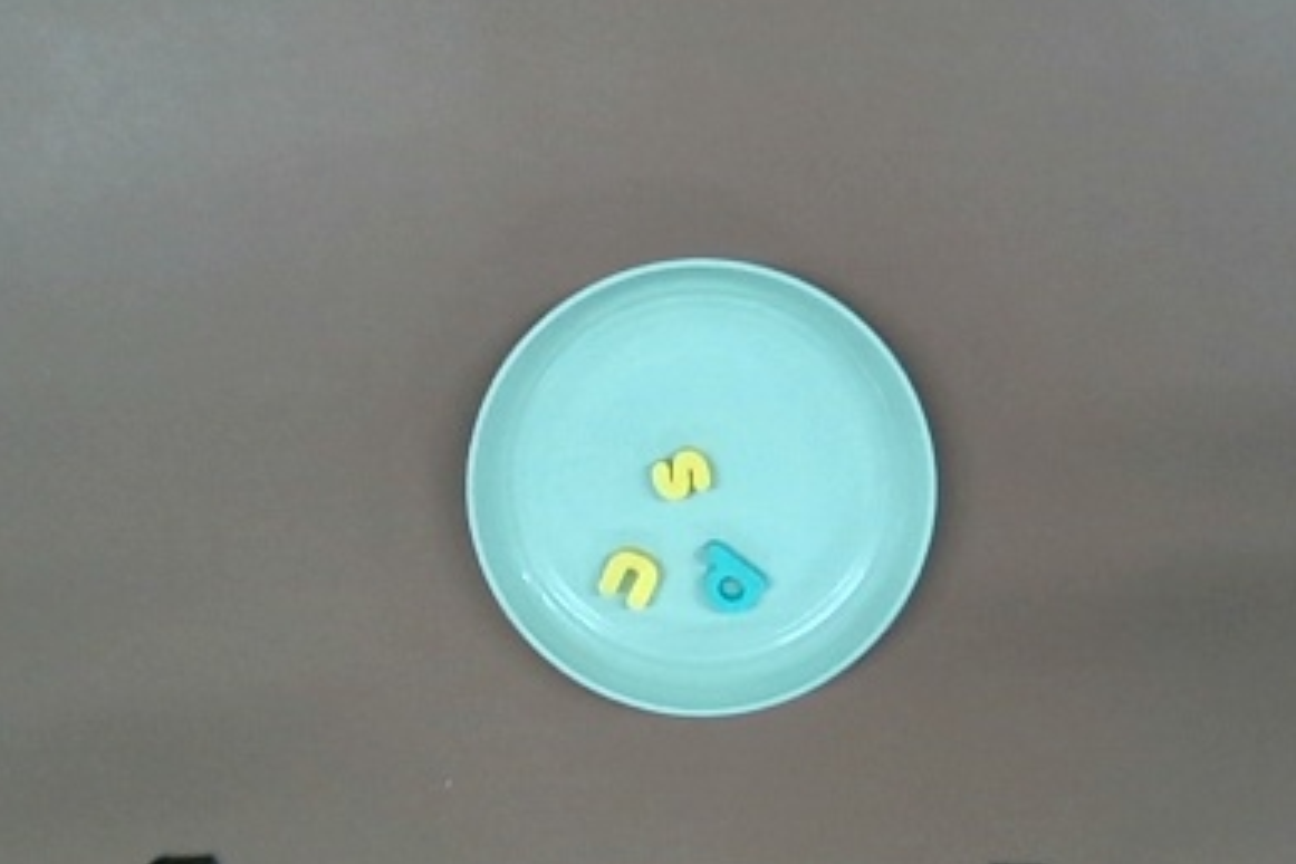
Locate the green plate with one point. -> (544, 520)
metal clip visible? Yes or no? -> no
